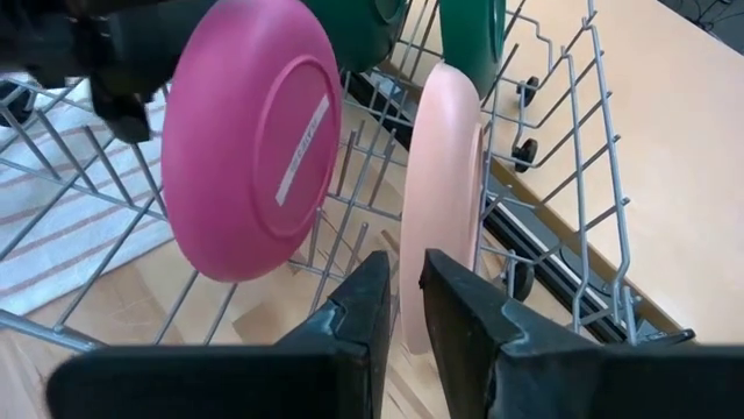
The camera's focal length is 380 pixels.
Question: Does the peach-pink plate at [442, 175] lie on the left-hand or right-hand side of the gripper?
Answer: Right

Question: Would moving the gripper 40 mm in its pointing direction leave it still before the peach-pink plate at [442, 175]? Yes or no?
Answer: Yes

